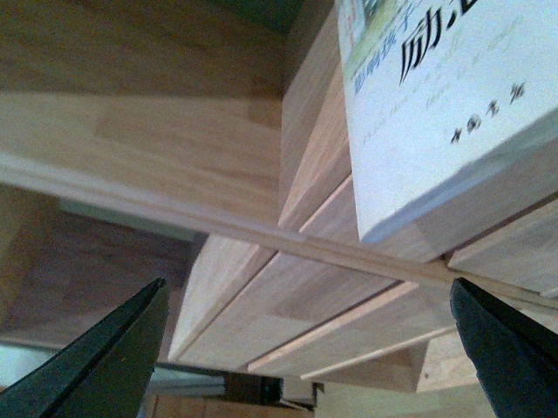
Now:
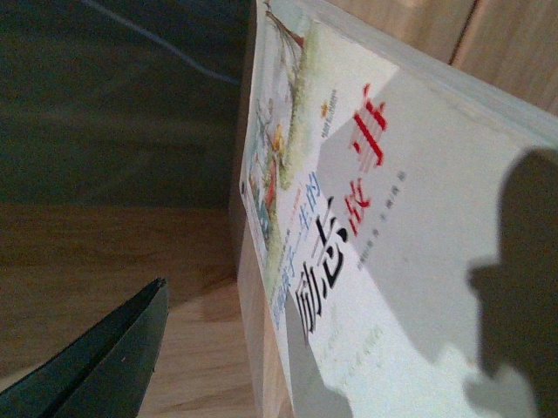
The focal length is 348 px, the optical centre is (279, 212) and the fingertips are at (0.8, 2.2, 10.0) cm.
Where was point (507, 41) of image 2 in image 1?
out of view
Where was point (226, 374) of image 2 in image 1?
[259, 163]
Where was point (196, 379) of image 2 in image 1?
[234, 157]
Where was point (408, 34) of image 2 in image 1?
out of view
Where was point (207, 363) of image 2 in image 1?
[245, 150]
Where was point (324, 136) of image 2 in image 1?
out of view
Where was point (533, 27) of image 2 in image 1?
out of view
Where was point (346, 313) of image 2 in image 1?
[475, 28]
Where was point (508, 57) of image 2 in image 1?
out of view
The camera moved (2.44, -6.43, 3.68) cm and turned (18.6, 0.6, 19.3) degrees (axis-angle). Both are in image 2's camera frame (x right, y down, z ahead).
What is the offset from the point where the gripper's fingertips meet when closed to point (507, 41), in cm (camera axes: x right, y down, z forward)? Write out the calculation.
Same point in image 1: out of view, so can't triangulate
Depth by eye ≈ 9.2 cm
Right of the camera = (x - centre x) · depth / focal length = (507 - 279) · 9.2 / 348 = 6.0 cm
Down from the camera = (y - centre y) · depth / focal length = (41 - 212) · 9.2 / 348 = -4.5 cm
Offset = (right, down, depth) - fingertips = (6.0, -4.5, 9.2) - (0.8, 2.2, 10.0) = (5.2, -6.7, -0.8) cm
Between the fingers? no
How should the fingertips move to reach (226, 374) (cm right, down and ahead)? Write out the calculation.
Same point in image 1: (259, 163)
Lens distortion: small
Corrected for the turn = (259, 163) rotated by (-18.6, -0.6, -19.3) degrees = (259, 285)
Parallax in y = 285 - 374 = -89 px
Pixels from centre = 285 - 212 = 73 px
Depth = (focal length · move down - pixels from centre · move ahead) / parallax = (348 · (-6.43) - 73 · 3.68) / (-89) = (-2237.64 - 268.64) / (-89) = -2506.28 / (-89) = 28.2 cm
Right of the camera = (x - centre x) · depth / focal length = (226 - 279) · 28.2 / 348 = -4.3 cm
Down from the camera = (y - centre y) · depth / focal length = (374 - 212) · 28.2 / 348 = 13.1 cm
Offset = (right, down, depth) - fingertips = (-4.3, 13.1, 28.2) - (0.8, 2.2, 10.0) = (-5.1, 10.9, 18.2) cm
Between the fingers? no
